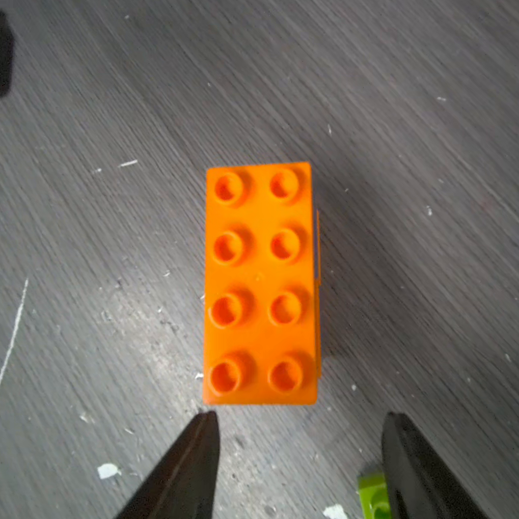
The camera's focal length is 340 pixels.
| the small green square brick @ (374, 495) along-axis offset from the gripper tips | 1.5 cm |
| gripper move toward the orange brick @ (262, 334) | 1.4 cm left / 2.5 cm up / 0.8 cm forward |
| lateral move to align with the small green square brick @ (374, 495) | 2.4 cm right |
